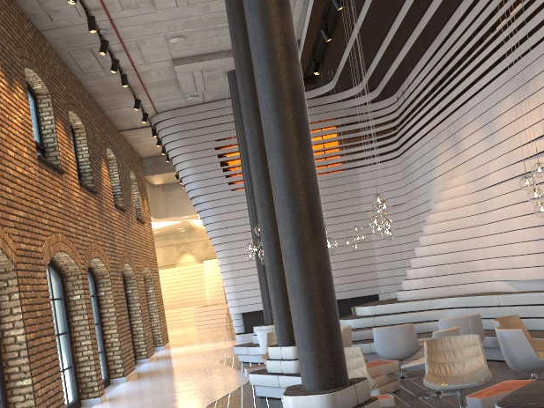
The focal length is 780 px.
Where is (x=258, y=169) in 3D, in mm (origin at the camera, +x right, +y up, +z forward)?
(-186, 463, 10660)

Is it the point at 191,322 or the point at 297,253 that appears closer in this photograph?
the point at 297,253

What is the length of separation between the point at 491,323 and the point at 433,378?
4284 millimetres

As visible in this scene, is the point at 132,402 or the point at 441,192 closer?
the point at 132,402

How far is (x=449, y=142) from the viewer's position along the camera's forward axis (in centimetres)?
1389

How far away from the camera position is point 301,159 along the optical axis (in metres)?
6.22

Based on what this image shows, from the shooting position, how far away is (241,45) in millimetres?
10817

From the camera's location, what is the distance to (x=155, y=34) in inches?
539

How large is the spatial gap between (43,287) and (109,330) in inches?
219

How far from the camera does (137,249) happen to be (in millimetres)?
20495

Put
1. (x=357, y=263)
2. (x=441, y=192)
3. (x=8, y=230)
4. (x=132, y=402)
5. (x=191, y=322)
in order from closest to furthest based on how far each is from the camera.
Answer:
(x=8, y=230), (x=132, y=402), (x=441, y=192), (x=357, y=263), (x=191, y=322)

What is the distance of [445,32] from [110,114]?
28.3 feet

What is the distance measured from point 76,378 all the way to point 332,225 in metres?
8.21

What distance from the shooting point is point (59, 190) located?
12.1 metres

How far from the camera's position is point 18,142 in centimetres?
1011

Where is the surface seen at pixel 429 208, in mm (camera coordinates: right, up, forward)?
(3112, -103, 15726)

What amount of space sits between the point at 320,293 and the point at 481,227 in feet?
23.3

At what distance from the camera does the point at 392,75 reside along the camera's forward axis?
16.5 m

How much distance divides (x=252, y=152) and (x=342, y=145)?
840 cm

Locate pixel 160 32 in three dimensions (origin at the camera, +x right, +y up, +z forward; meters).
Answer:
(-1.95, 2.97, 13.61)

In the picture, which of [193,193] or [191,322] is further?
[191,322]

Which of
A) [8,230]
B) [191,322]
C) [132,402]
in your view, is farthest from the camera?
[191,322]

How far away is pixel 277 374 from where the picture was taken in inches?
406
